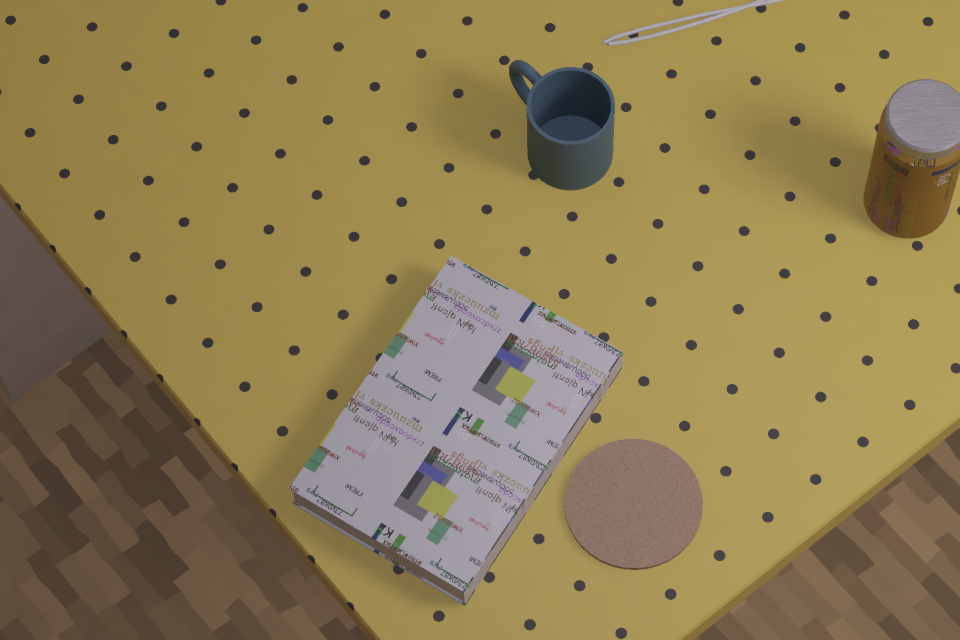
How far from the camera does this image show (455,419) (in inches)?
82.63

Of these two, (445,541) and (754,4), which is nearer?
(445,541)

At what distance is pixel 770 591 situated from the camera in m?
2.918

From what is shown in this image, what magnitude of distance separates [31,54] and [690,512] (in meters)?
0.648

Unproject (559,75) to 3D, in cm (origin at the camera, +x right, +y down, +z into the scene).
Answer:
(6.1, -18.7, 217.2)

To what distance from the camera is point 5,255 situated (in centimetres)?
277.6

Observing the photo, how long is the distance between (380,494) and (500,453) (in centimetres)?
9.3

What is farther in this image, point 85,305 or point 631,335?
point 85,305

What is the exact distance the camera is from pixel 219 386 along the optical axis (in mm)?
2148

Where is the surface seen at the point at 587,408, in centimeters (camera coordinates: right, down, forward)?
(8.0, 6.6, 210.6)

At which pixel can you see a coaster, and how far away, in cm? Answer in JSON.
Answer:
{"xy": [633, 504], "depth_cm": 209.6}

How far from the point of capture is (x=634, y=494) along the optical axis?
6.888 ft

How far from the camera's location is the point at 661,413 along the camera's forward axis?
83.86 inches

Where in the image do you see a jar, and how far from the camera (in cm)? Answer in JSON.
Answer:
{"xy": [915, 160], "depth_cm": 207.1}

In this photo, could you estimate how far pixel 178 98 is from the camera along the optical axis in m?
2.251

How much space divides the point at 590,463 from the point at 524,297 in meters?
0.136

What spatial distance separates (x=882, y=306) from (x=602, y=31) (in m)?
0.321

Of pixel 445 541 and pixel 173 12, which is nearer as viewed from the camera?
pixel 445 541

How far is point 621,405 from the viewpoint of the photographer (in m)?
2.133
